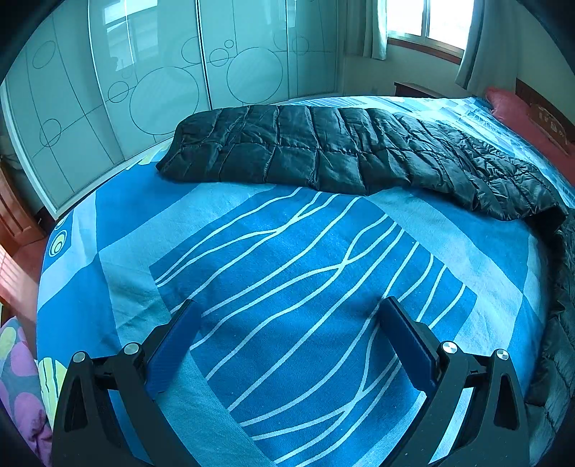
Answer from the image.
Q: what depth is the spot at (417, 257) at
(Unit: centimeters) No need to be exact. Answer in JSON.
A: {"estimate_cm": 11}
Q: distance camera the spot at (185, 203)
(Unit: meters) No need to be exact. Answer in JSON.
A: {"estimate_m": 0.15}
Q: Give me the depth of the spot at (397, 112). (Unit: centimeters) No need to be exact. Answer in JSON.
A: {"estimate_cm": 28}
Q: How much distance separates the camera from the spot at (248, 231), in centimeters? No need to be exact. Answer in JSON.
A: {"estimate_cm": 13}
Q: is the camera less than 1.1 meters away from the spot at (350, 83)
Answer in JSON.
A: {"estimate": false}
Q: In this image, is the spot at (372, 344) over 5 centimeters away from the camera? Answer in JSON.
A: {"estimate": true}
